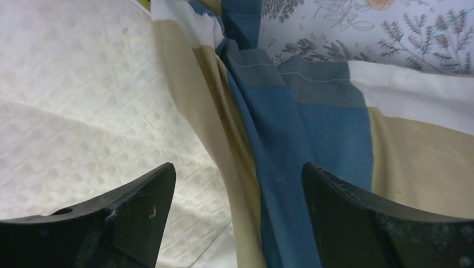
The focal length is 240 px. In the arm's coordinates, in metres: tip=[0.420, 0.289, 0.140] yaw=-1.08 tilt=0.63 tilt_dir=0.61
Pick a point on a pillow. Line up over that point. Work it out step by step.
Pillow: at (413, 33)
Where the gripper would land: (241, 155)
Offset right in the image ≈ 0.163 m
Offset up in the image ≈ 0.093 m
Image right, in the arm's axes = (cos(yaw), sin(yaw)) = (cos(-1.08), sin(-1.08)) = (0.471, -0.882)
Image up, in the arm's axes = (-sin(yaw), cos(yaw)) = (0.882, 0.471)
Move = offset right * image right + offset up * image up = 0.163 * (0.471, -0.882) + 0.093 * (0.882, 0.471) = (0.159, -0.100) m
New position = tip + move = (0.420, 0.289) + (0.159, -0.100) = (0.579, 0.189) m
Length of the move = sqrt(0.159^2 + (-0.100)^2) = 0.188 m
Already lined up (within 0.02 m)? 0.188 >= 0.02, so no
